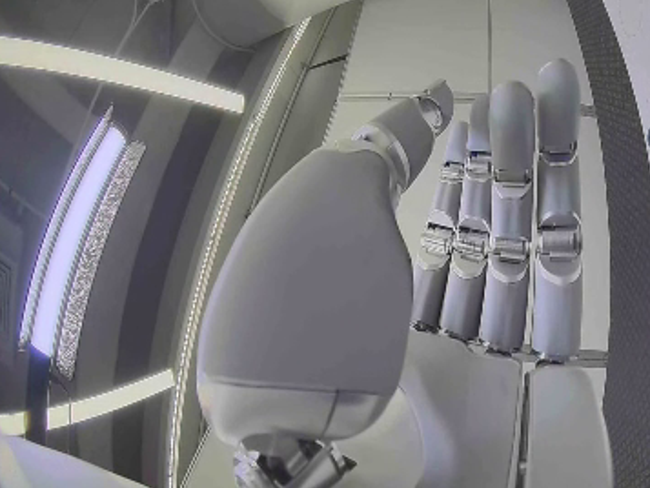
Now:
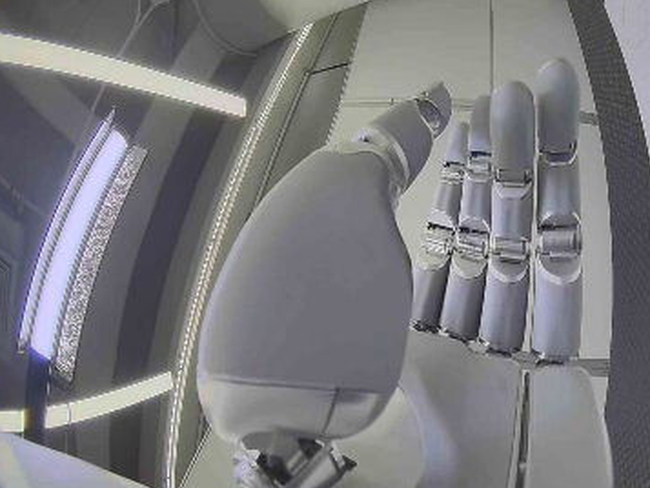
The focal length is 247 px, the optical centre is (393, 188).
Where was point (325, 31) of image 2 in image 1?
[322, 25]
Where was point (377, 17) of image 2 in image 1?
[375, 10]
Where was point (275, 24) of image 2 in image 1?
[273, 19]
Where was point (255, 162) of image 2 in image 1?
[254, 158]
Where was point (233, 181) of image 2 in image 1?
[232, 177]
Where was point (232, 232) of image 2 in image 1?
[231, 228]
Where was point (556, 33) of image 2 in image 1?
[554, 26]
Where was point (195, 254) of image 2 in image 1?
[195, 250]
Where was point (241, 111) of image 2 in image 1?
[239, 108]
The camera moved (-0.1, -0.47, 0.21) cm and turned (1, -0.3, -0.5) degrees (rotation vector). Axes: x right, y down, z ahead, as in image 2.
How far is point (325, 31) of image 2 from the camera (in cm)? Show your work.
In image 1: (322, 25)
Lens distortion: too large to triangulate
Estimated depth ≈ 219.9 cm
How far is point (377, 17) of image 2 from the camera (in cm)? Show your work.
In image 1: (375, 10)
Lens distortion: too large to triangulate
Estimated depth ≈ 165.0 cm
